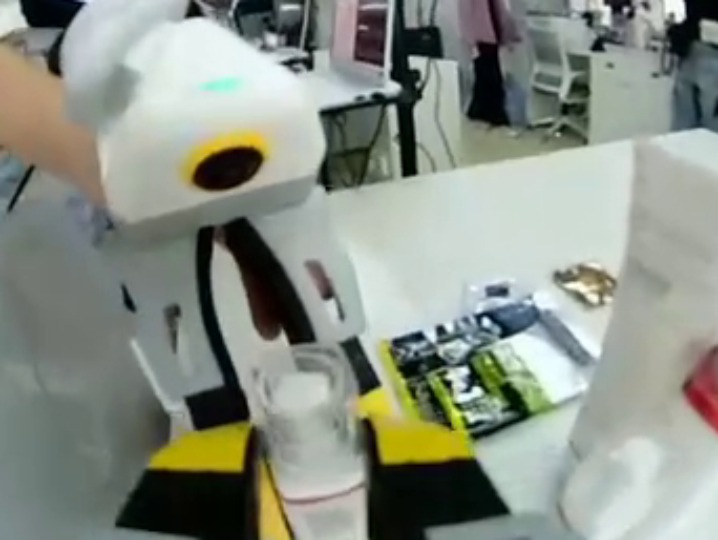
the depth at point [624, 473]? about 10.6 cm
